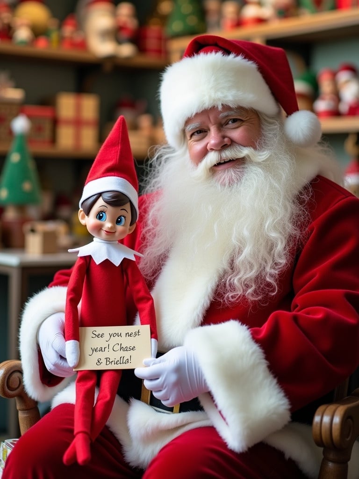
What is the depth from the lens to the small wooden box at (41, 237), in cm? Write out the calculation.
Opposite edges: (24, 239), (57, 239)
Physical size across the view ≈ 12.8 cm
Apparent size = 57 - 24 = 33 px
Focal length ≈ 670 px
Distance from the camera = focal length × physical size / apparent size = 670 × 12.8 / 33 = 259.9 cm
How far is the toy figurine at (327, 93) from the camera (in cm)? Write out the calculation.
Opposite edges: (327, 68), (325, 117)
Physical size across the view ≈ 20.1 cm
Apparent size = √((327 - 325)² + (117 - 68)²) = 49 px
Distance from the camera = focal length × physical size / apparent size = 670 × 20.1 / 49 = 274.8 cm
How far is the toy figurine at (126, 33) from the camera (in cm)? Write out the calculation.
Opposite edges: (126, 2), (128, 57)
Physical size across the view ≈ 27.4 cm
Apparent size = √((128 - 126)² + (57 - 2)²) = 55 px
Distance from the camera = focal length × physical size / apparent size = 670 × 27.4 / 55 = 333.8 cm
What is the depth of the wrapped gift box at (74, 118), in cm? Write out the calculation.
Opposite edges: (76, 93), (76, 150)
Physical size across the view ≈ 27.6 cm
Apparent size = 150 - 93 = 57 px
Distance from the camera = focal length × physical size / apparent size = 670 × 27.6 / 57 = 324.4 cm
